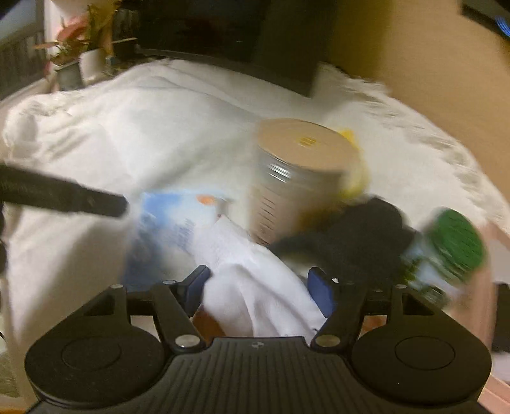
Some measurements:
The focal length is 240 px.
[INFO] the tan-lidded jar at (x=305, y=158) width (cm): 7
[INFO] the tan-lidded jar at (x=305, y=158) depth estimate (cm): 17
